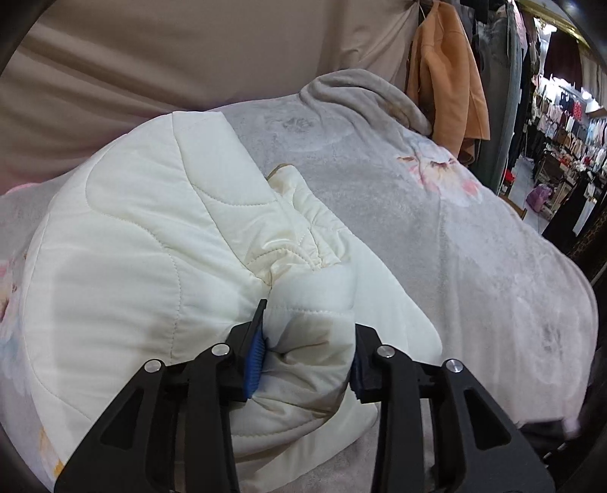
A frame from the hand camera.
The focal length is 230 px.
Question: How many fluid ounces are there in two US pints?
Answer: Two US pints are equal to 32 US fluid ounces.

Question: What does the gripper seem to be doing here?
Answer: Folding or picking up fabric

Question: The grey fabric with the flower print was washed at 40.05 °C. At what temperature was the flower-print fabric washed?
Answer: 40.05 °C

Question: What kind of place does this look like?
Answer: A clothing shop or market

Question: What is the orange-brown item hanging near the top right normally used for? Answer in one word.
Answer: Wearing

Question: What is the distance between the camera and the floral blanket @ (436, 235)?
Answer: About 26.4 cm

